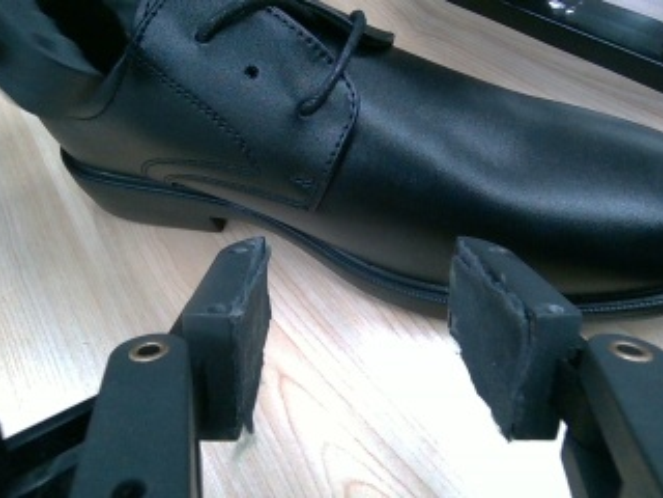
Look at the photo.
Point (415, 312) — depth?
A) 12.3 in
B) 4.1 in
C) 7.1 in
C)
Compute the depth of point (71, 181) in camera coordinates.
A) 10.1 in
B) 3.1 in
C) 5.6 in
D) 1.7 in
A)
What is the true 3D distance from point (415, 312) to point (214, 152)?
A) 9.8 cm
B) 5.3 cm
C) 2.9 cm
A)
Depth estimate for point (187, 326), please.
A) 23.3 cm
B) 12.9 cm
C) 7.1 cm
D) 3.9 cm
C)
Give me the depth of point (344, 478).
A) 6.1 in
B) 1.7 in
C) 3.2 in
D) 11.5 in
A)
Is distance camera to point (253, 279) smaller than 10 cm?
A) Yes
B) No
A)
